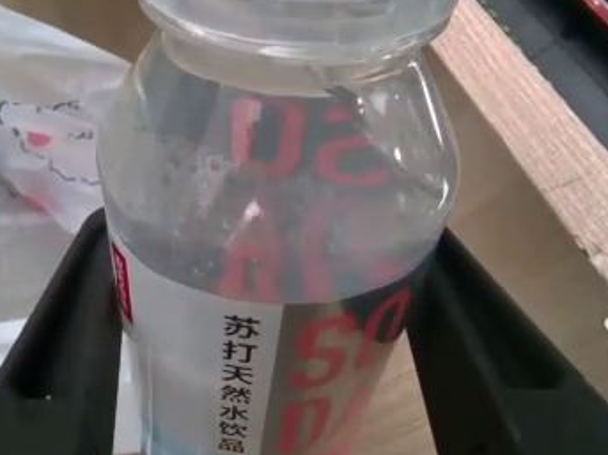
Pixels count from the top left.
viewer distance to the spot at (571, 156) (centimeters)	23.8
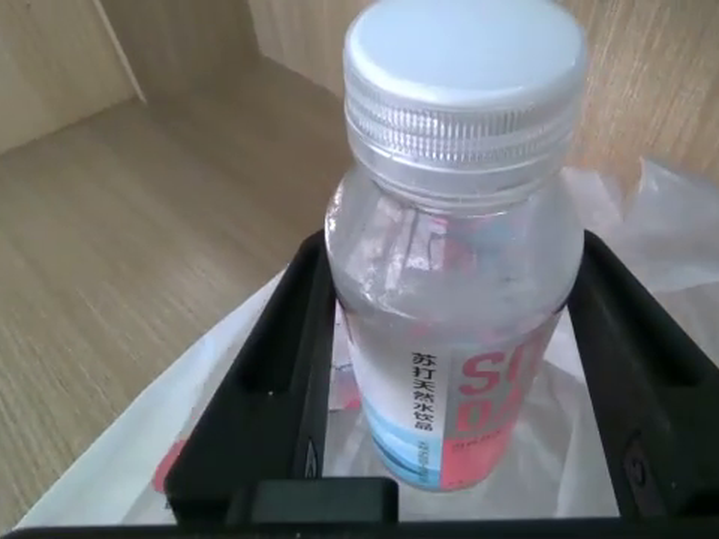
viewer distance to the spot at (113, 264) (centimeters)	38.3
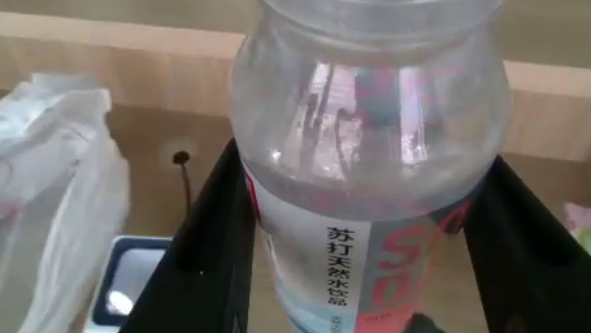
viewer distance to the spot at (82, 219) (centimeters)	45.5
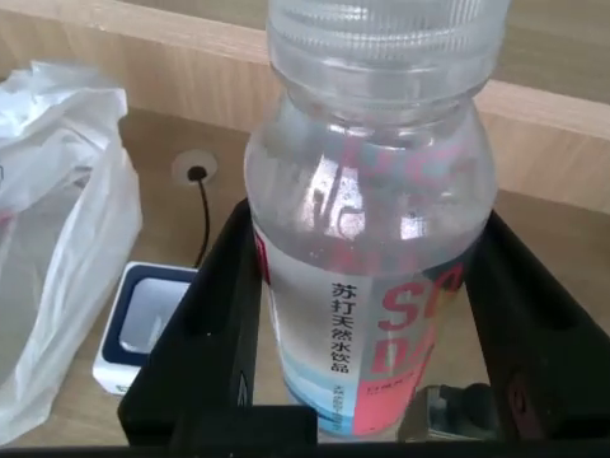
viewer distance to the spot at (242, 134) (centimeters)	57.1
